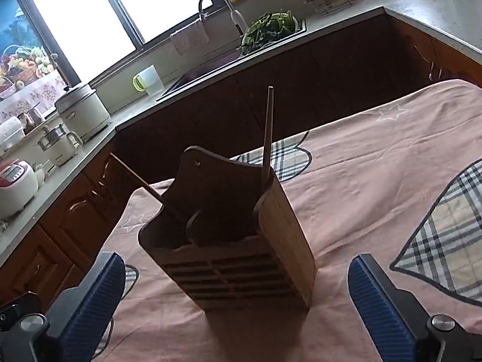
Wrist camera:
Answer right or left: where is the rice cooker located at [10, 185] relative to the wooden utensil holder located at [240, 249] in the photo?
left
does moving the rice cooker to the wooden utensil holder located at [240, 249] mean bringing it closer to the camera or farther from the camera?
closer
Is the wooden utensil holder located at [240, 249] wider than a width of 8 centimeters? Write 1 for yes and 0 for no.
1
